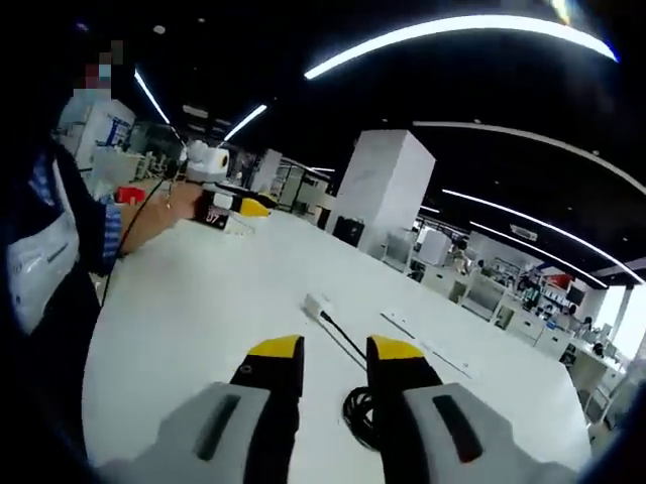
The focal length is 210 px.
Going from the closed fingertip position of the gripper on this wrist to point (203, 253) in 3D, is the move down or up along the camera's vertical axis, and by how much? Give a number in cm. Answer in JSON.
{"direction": "up", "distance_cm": 3.5}

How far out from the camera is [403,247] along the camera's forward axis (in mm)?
2709

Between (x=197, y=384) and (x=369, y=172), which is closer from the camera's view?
(x=197, y=384)

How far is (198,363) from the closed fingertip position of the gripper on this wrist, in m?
0.189

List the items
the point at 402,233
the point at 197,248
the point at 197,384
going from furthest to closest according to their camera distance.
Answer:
1. the point at 402,233
2. the point at 197,248
3. the point at 197,384

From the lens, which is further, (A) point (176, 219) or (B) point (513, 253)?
(B) point (513, 253)

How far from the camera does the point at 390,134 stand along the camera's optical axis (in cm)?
315.3

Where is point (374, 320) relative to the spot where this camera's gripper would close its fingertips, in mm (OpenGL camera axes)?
(84, -121, -348)

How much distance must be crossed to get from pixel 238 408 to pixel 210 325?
255 mm

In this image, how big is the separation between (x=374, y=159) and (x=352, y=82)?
1.368 meters

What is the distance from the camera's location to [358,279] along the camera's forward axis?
0.762m

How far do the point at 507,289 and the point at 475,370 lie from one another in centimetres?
182.5

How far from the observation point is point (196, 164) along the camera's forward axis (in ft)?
0.975

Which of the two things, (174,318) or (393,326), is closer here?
(174,318)

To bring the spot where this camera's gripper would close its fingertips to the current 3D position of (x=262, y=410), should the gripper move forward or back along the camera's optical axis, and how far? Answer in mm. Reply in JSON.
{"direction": "back", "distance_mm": 78}

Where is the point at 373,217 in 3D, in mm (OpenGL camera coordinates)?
(590, 423, -3140)

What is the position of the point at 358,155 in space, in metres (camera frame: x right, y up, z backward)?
(0.441, 1.637, -3.625)

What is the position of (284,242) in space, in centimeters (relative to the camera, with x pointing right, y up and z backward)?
(-21.6, 1.3, -89.7)

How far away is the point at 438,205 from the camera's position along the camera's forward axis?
5138 mm

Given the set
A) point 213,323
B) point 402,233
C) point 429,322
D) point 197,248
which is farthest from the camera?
point 402,233

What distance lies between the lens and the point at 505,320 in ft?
5.450

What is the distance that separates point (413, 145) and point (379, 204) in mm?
1205

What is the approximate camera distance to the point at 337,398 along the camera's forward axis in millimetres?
211

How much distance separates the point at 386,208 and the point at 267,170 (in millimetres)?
5000

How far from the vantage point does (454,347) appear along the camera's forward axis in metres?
0.439

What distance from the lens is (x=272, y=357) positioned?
83mm

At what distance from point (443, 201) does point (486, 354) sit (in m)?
5.348
